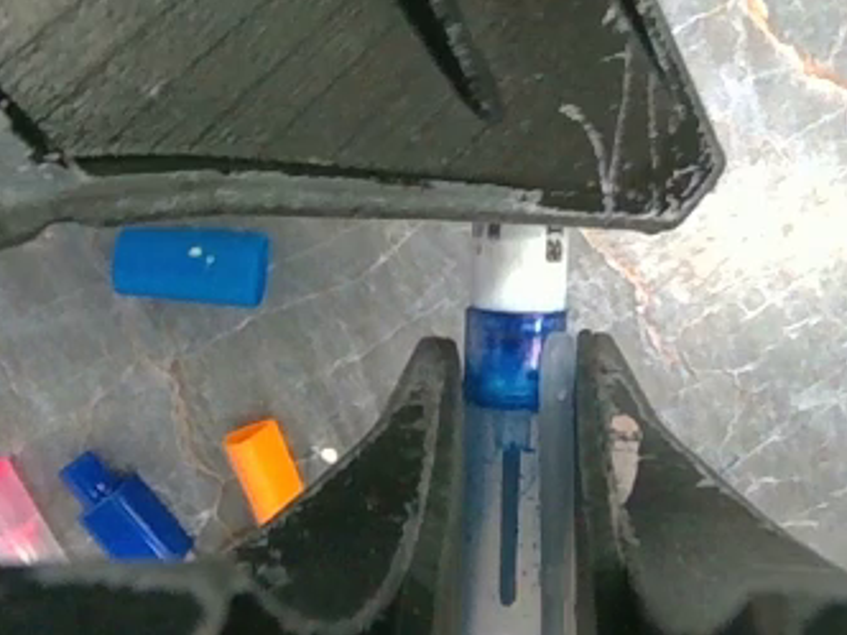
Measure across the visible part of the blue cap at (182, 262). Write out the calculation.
True size ~ 3.2 cm
Edge pixels: (113, 256), (265, 270)
Size in pixels = sqrt((265 - 113)**2 + (270 - 256)**2) = 153 px
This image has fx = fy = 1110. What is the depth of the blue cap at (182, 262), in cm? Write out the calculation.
Distance = focal length * true size / size in pixels = 1110 * 3.2 / 153 = 23.2 cm
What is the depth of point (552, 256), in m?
0.125
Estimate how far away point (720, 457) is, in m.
0.261
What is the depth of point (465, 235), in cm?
24.9
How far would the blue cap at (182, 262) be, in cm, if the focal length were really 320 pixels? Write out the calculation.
Distance = focal length * true size / size in pixels = 320 * 3.2 / 153 = 6.7 cm
